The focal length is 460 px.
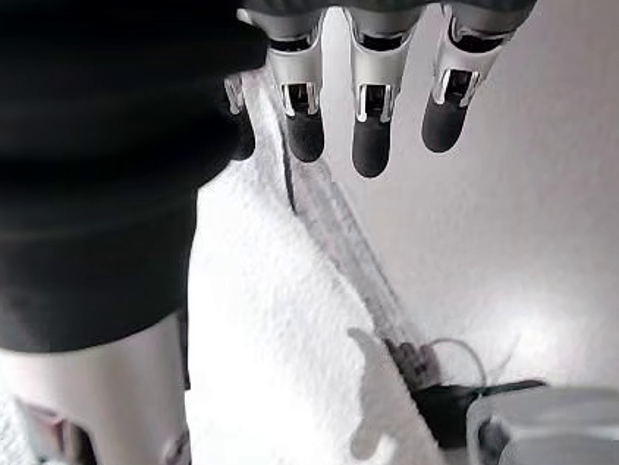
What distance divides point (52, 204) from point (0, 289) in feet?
0.06

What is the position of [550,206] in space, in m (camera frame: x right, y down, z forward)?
(0.296, -0.031, 0.576)

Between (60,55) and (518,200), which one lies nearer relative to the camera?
(60,55)

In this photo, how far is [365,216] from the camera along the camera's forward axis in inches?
24.94

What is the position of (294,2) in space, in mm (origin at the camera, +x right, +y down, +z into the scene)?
(-3, -39, 82)

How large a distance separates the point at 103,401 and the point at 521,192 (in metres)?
0.59

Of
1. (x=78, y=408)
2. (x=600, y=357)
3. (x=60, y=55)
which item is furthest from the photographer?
(x=600, y=357)

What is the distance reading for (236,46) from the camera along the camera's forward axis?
7.1 centimetres

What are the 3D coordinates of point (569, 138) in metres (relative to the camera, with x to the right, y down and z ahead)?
(0.316, -0.113, 0.578)

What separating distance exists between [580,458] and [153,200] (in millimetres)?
185

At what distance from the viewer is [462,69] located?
0.478 feet

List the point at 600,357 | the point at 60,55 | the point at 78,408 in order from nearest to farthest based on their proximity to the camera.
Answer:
the point at 60,55 → the point at 78,408 → the point at 600,357

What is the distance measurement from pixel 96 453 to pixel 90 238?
0.136ft

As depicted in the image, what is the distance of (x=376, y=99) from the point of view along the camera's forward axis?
0.17m

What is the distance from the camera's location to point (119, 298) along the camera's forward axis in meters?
0.08

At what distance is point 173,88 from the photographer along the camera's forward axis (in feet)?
0.21

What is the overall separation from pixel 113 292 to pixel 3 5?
4.0cm

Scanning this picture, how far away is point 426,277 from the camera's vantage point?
0.61 m

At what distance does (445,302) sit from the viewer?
1.964 ft

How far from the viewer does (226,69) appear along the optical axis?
2.83 inches

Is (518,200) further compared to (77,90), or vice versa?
(518,200)

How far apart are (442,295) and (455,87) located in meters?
0.48

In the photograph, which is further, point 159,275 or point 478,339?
point 478,339
